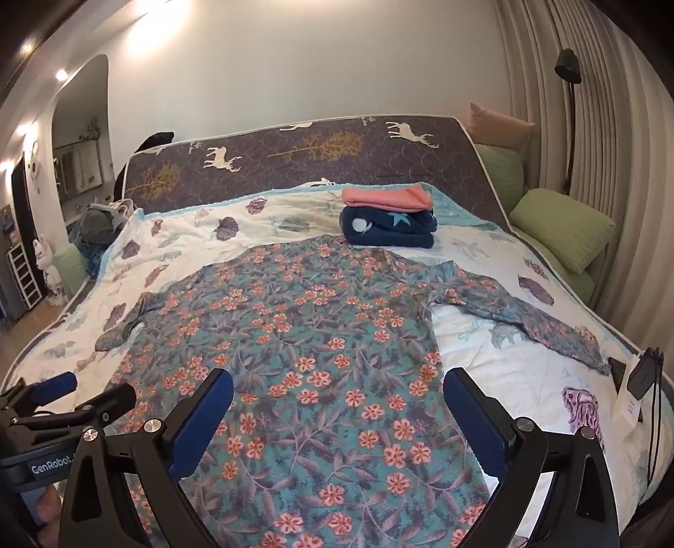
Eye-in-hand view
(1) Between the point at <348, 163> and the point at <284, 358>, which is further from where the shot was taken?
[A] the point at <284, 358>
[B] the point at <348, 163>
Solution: [B]
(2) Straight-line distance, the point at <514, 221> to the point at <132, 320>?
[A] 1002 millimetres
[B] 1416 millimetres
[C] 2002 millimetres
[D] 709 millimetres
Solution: [B]
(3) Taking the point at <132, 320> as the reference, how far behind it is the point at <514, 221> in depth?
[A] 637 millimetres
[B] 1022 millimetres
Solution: [A]
